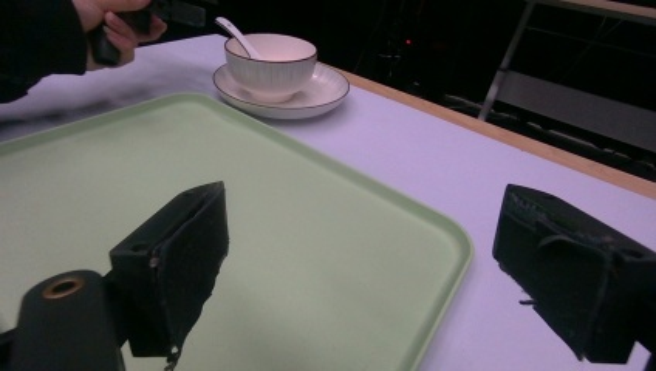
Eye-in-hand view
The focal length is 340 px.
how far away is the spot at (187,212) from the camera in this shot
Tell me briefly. 74 mm.
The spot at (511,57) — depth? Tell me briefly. Somewhere near 1556 mm.
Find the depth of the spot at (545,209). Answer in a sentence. That's 72 mm.
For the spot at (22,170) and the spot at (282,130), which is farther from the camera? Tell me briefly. The spot at (282,130), I'd say.
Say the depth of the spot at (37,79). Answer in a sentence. The camera is 317 mm from the spot at (37,79).
